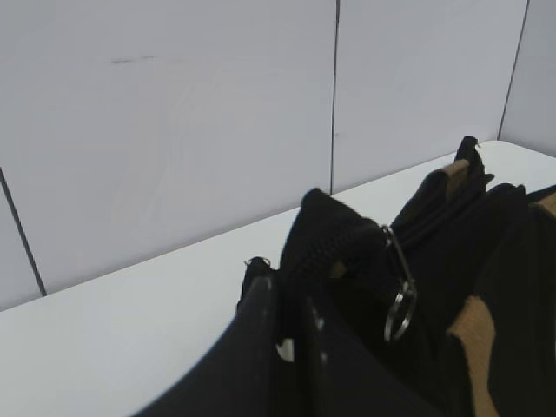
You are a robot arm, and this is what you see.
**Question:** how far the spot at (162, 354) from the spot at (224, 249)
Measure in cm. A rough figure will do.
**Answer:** 17

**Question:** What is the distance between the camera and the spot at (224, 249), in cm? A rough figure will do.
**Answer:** 54

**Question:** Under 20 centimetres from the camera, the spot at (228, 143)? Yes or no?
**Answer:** No

